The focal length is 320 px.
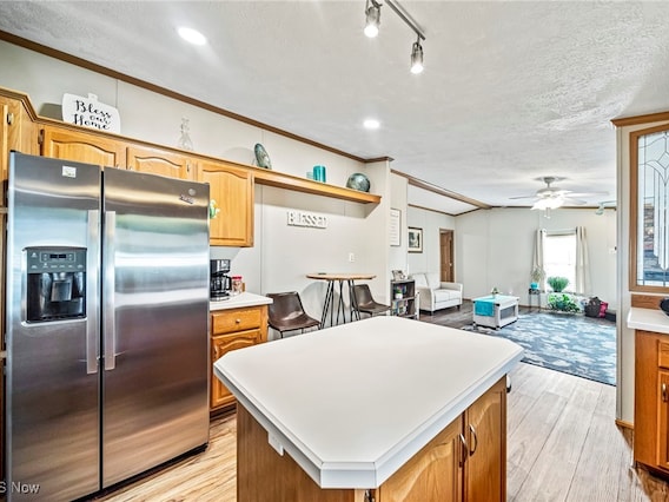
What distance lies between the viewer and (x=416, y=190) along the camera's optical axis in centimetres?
633

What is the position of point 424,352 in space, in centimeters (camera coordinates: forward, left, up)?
(132, -38, -42)

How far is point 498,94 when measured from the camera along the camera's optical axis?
94.9 inches

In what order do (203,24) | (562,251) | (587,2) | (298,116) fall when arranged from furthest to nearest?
(562,251) → (298,116) → (203,24) → (587,2)

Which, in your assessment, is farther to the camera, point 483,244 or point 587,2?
point 483,244

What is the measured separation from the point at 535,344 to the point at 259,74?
5.03m

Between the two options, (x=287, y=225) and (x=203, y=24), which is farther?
(x=287, y=225)

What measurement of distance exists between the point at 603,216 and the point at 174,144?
8.88 m

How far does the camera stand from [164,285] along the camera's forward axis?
200 cm

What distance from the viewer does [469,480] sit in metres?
1.08

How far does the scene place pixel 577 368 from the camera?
3690 mm

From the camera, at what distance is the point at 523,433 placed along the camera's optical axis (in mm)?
2386

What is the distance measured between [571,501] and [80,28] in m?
3.83

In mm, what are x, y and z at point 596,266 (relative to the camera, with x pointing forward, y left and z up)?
(7289, -6207, -376)

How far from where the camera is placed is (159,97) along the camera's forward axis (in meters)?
2.63

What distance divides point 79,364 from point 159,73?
195 centimetres

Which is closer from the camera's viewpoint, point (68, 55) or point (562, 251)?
point (68, 55)

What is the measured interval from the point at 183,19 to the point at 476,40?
161 cm

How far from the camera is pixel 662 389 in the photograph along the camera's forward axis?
5.81 ft

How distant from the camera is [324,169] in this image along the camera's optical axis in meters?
3.67

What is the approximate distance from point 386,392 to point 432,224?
8.09 m

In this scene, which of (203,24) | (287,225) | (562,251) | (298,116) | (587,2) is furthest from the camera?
(562,251)

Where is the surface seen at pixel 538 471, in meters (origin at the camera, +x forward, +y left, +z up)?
(1.95, -1.29, -1.39)
